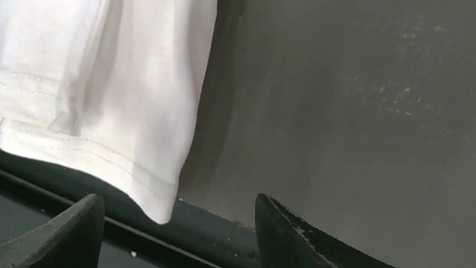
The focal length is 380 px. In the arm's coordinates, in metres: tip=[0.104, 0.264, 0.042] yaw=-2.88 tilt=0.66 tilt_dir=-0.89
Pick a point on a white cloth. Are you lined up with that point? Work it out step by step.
White cloth: at (67, 22)
Going straight down, the gripper lands at: (202, 173)
Gap right in the image ≈ -0.058 m
Gap up in the image ≈ 0.068 m
Image right, in the arm's axes = (cos(yaw), sin(yaw)) = (cos(-2.88), sin(-2.88)) = (-0.966, -0.259)
Image up, in the arm's axes = (-sin(yaw), cos(yaw)) = (0.259, -0.966)
Move = gap right × image right + gap up × image up = -0.058 × (-0.966, -0.259) + 0.068 × (0.259, -0.966) = (0.074, -0.051) m
Goal = tip + move = (0.104, 0.264) + (0.074, -0.051) = (0.178, 0.213) m
Length of the move = √(0.074² + (-0.051)²) = 0.090 m
Lined up (within 0.02 m)? 0.090 ≥ 0.02, so no
